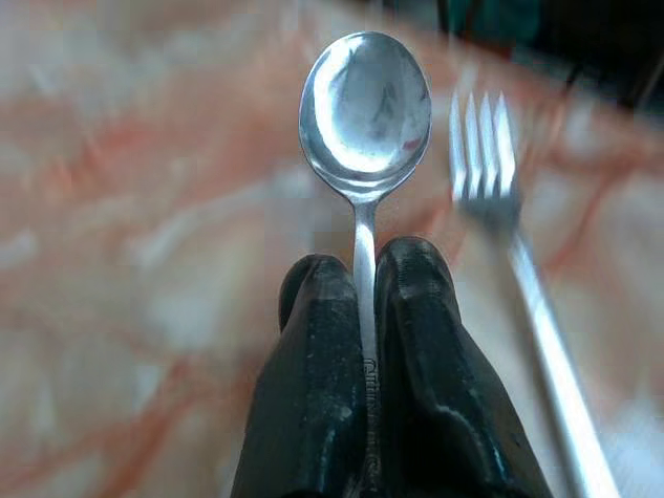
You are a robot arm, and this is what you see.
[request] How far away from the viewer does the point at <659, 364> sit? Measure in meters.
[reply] 0.116 m or so.
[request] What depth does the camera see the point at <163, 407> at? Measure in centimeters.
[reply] Roughly 11.7 cm from the viewpoint.
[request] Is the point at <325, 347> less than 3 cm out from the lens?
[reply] no
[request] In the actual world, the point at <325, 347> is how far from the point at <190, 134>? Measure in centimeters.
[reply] Estimated: 15.5 cm.
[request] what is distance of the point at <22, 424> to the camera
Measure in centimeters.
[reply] Maybe 11.6 cm.
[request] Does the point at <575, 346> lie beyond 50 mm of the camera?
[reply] yes
